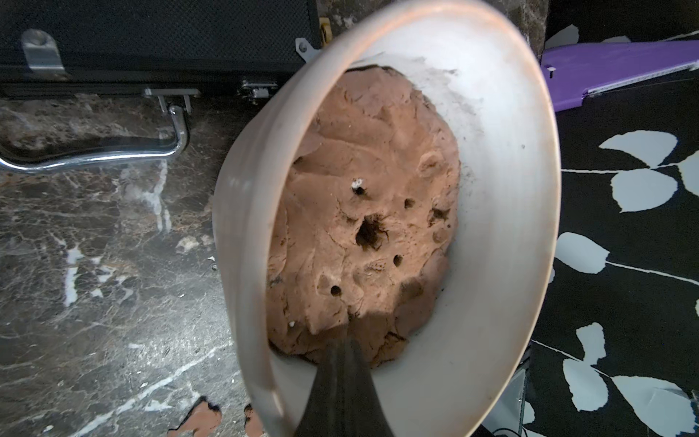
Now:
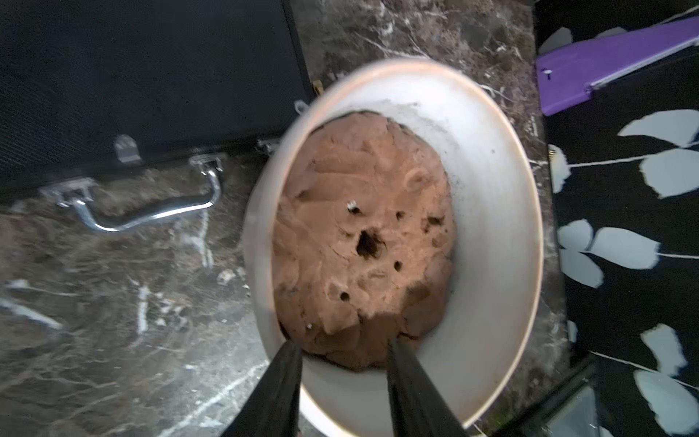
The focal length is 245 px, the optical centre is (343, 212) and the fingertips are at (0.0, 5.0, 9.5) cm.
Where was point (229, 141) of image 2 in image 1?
[203, 73]
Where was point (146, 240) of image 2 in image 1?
[78, 188]
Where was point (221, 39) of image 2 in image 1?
out of view
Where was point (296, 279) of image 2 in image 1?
[281, 267]
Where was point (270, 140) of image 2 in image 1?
[258, 83]
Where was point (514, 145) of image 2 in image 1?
[551, 143]
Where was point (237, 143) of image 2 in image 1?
[214, 78]
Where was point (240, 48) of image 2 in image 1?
out of view
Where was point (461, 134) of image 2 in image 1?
[491, 120]
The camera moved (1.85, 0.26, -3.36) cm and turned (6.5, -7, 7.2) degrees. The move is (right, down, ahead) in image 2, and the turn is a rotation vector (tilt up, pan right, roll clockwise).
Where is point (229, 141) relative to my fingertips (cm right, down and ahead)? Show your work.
In image 1: (203, 73)
Lens distortion: small, but non-square pixels can throw off triangulation
Depth by eye ~ 19.8 cm
Right of the camera ~ -9.1 cm
Down from the camera ~ -5.3 cm
From the fingertips = (right, down, depth) - fingertips = (-9.1, -5.3, 19.8) - (0.0, 5.0, 9.5) = (-9.1, -10.3, 10.3) cm
Between the fingers? no
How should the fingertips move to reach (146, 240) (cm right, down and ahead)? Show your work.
In image 1: (78, 188)
Lens distortion: small, but non-square pixels can throw off triangulation
Depth by eye ~ 21.9 cm
Right of the camera = (x - centre x) * depth / focal length = (146 - 343) * 21.9 / 245 = -17.6 cm
Down from the camera = (y - centre y) * depth / focal length = (240 - 212) * 21.9 / 245 = 2.5 cm
From the fingertips = (right, down, depth) - fingertips = (-17.6, 2.5, 21.9) - (0.0, 5.0, 9.5) = (-17.6, -2.5, 12.4) cm
Between the fingers? no
